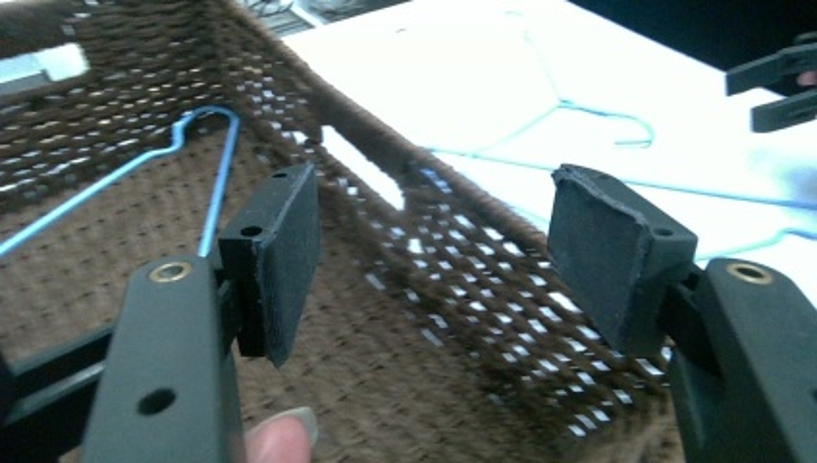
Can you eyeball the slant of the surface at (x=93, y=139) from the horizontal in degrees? 87
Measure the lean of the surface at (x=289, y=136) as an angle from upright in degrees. 13
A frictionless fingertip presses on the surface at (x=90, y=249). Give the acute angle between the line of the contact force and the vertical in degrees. 1
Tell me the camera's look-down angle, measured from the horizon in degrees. 50
